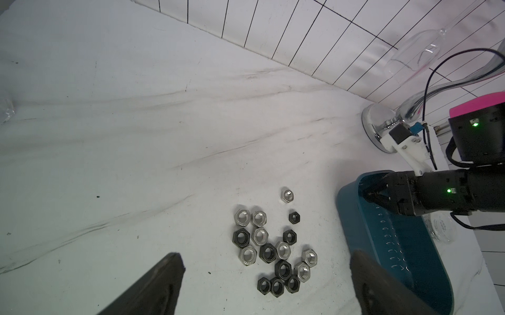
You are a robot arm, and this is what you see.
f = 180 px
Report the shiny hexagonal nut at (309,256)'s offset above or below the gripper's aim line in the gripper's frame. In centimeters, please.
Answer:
down: 18.9
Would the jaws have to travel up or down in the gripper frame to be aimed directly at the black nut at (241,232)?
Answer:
down
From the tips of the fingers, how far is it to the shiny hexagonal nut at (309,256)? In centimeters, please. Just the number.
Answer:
24.8
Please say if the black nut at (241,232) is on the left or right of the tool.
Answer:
left
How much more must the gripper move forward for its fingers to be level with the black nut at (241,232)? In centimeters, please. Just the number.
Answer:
12.6
